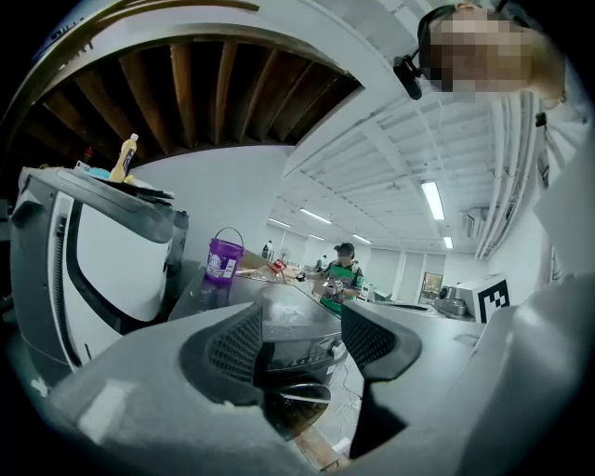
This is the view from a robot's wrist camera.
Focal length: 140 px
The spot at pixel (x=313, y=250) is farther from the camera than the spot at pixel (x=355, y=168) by 360 cm.
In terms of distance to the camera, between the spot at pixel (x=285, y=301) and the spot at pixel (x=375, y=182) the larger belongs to the spot at pixel (x=375, y=182).
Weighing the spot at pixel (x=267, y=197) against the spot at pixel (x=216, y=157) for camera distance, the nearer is the spot at pixel (x=216, y=157).
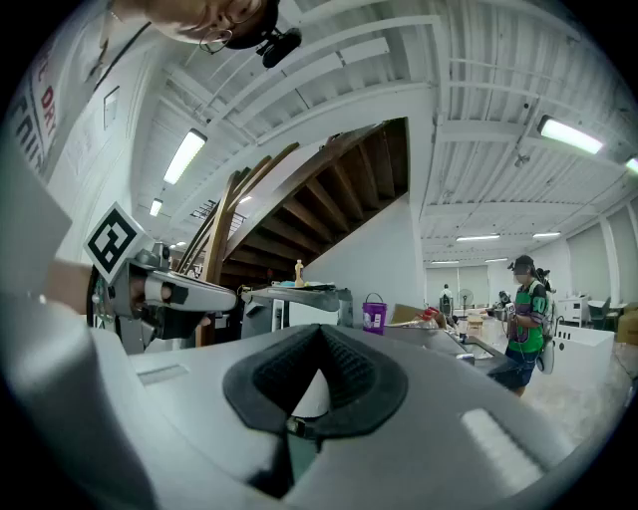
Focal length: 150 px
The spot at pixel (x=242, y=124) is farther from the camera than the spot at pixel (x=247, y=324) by 20 cm.
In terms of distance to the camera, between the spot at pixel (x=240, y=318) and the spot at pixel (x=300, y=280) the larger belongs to the spot at pixel (x=240, y=318).
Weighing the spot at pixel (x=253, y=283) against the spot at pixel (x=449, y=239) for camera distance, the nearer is the spot at pixel (x=253, y=283).
